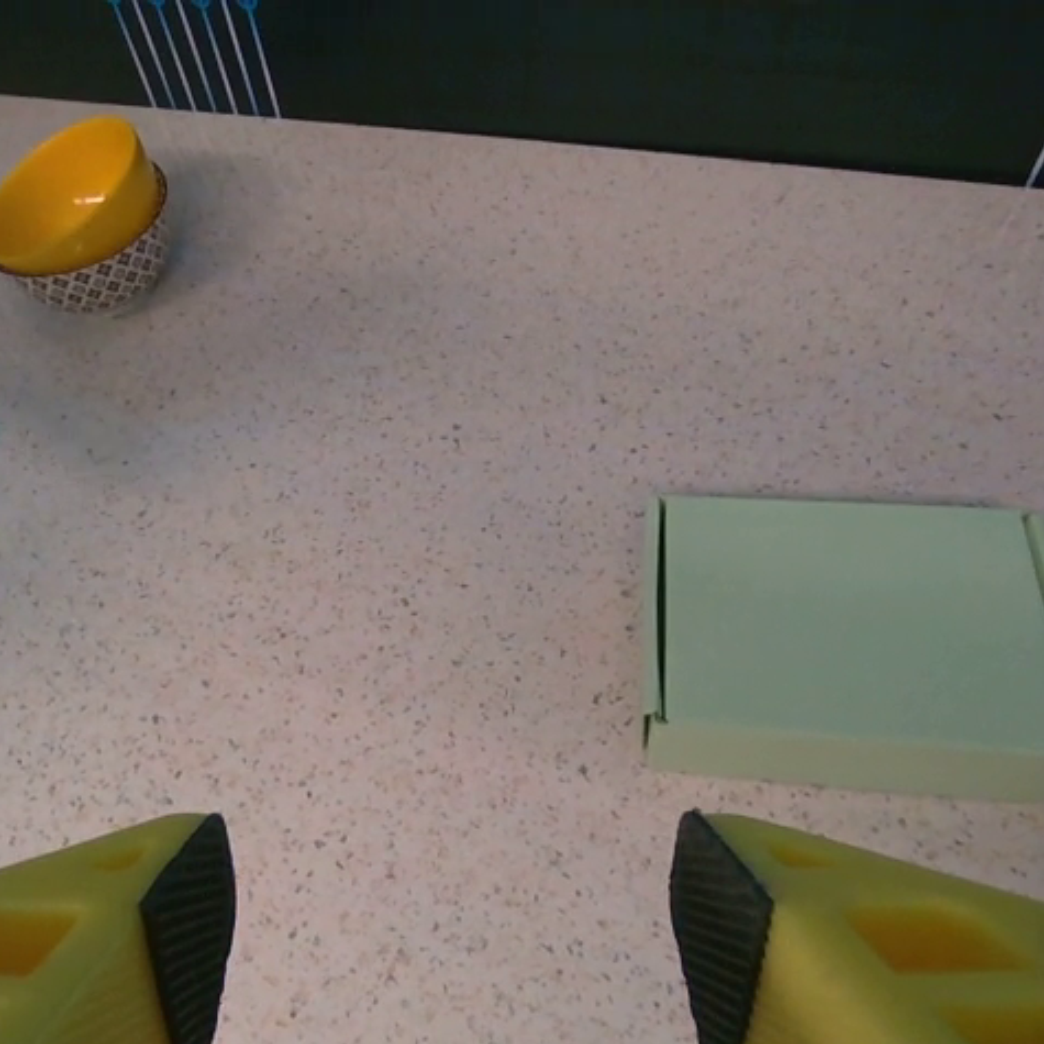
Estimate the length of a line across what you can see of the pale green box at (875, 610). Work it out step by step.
Real size ≈ 11.3 cm
Endpoints: (866, 787), (882, 504)
Size in pixels = √((882 - 866)² + (787 - 504)²) = 283 px
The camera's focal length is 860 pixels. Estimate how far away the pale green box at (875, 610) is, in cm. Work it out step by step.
Depth = focal length × real size / size in pixels = 860 × 11.3 / 283 = 34.3 cm
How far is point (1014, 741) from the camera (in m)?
0.294
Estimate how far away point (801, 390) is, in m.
0.440
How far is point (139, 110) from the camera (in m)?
0.675
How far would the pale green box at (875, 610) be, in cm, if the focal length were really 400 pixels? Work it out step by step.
Depth = focal length × real size / size in pixels = 400 × 11.3 / 283 = 16.0 cm
